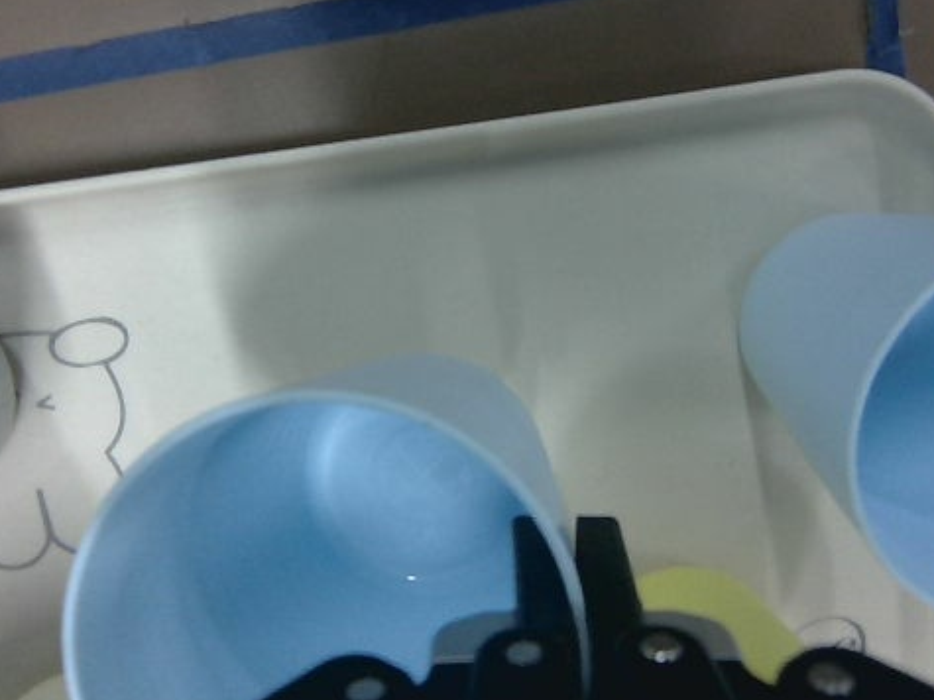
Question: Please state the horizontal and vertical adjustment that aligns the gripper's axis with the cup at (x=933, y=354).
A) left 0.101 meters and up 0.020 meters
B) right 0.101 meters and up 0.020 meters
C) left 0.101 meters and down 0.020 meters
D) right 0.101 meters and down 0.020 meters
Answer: B) right 0.101 meters and up 0.020 meters

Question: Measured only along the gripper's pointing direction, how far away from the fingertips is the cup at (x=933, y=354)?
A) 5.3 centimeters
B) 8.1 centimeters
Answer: B) 8.1 centimeters

